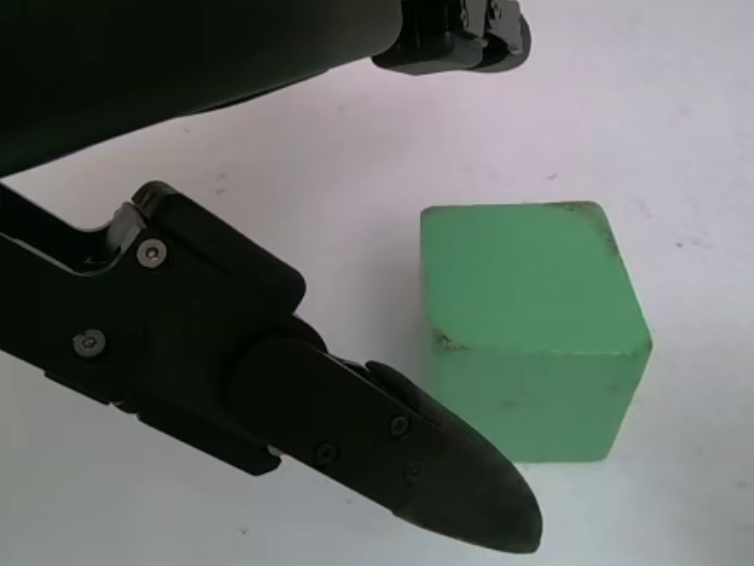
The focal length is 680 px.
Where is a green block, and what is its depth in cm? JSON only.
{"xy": [540, 336], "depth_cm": 13.8}
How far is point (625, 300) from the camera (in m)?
0.143
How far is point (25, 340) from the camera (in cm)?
7.4
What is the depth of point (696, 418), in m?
0.171
